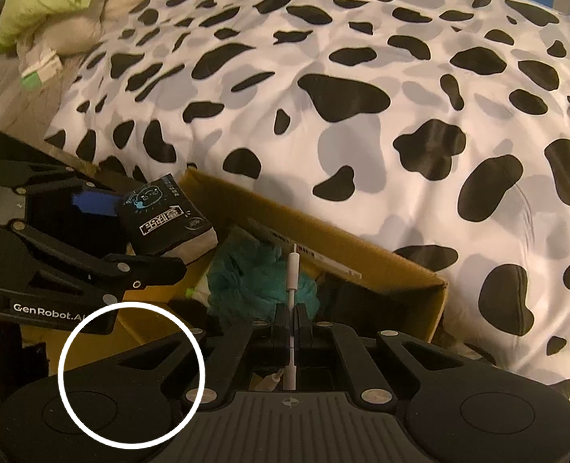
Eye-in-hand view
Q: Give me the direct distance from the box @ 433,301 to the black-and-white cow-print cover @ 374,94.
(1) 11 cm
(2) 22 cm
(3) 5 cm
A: 2
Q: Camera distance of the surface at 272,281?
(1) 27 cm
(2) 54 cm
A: 1
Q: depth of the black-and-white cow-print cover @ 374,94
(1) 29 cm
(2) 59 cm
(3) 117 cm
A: 1
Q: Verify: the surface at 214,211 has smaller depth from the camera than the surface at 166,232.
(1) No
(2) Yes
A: 1
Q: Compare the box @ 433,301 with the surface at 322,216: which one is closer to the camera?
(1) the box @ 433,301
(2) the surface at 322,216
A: 1
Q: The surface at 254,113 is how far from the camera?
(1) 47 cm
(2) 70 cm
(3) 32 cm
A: 3
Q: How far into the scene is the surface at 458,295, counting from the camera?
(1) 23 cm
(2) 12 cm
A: 1
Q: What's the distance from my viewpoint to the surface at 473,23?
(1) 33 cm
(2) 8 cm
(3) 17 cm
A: 1
